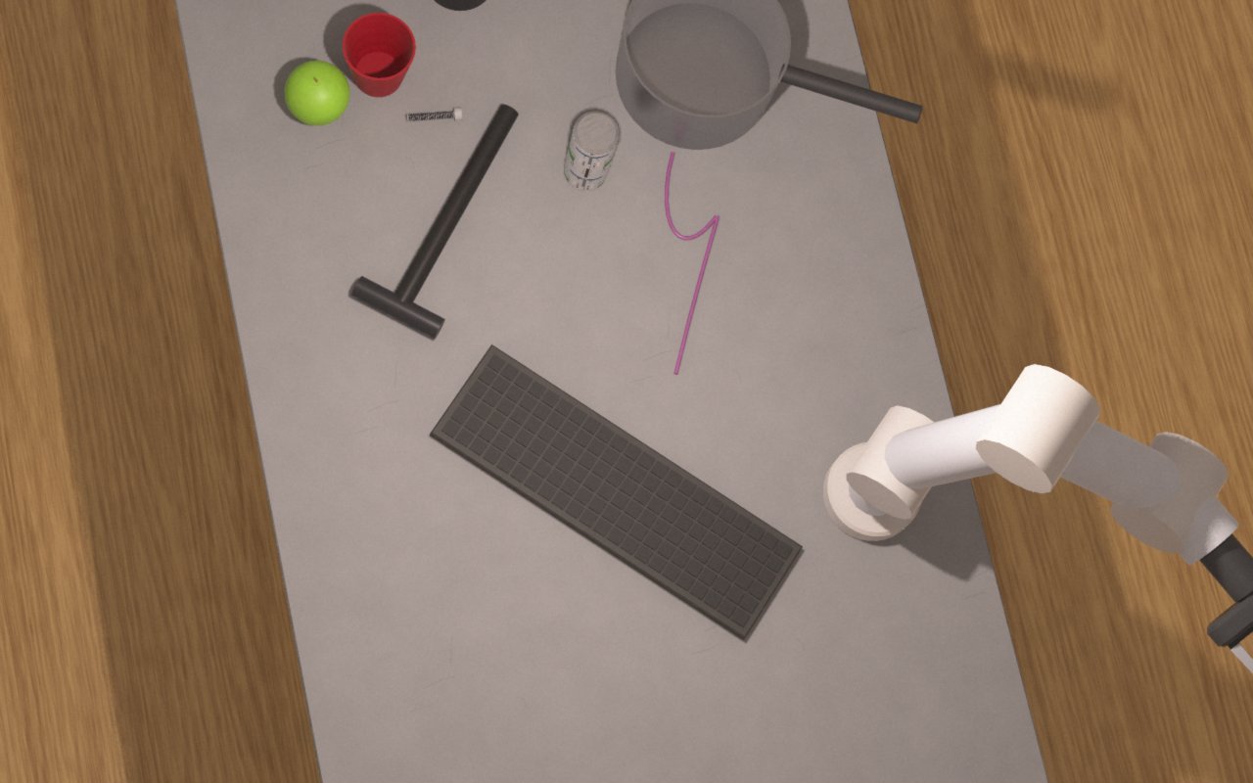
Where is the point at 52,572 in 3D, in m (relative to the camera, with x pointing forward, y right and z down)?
(3.458, -0.815, 0.256)

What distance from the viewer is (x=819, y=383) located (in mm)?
2902

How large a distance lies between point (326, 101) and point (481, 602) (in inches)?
24.17

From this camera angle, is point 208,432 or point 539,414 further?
point 208,432

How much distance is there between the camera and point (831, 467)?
2849 mm

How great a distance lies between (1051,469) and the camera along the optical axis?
235.1cm

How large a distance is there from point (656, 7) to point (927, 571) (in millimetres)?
763

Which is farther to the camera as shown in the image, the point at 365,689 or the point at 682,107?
the point at 682,107

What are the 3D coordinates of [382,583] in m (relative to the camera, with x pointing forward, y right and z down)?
(2.781, -0.279, 0.220)

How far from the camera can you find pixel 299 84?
9.365 feet

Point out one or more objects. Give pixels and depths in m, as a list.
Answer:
- can [590, 151]: 2.804 m
- bolt [432, 115]: 2.922 m

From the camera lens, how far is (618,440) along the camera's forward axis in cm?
283.8

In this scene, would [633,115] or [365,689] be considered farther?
[633,115]

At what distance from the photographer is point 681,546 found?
2814 mm

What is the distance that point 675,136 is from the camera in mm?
2926

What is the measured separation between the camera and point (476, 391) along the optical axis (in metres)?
2.83

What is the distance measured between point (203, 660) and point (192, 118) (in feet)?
2.68
